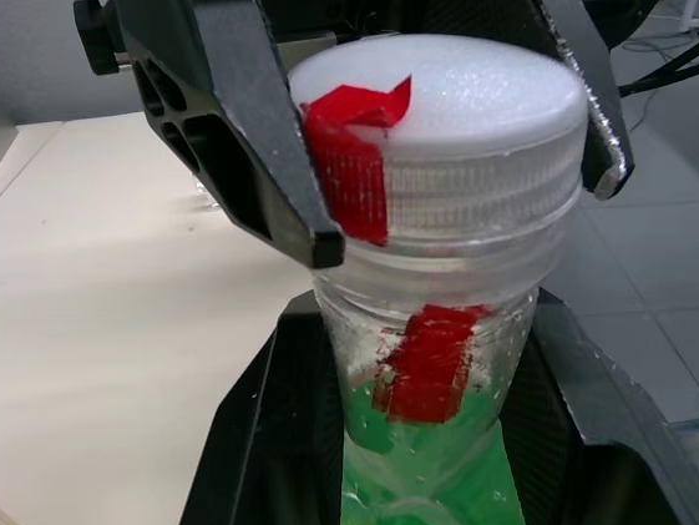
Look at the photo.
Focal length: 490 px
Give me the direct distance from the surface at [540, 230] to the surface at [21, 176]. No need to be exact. Roughly 538 mm.
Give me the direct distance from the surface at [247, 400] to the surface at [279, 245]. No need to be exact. Roughly 20 mm.
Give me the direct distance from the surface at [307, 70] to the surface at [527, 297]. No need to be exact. Roughly 40 mm.
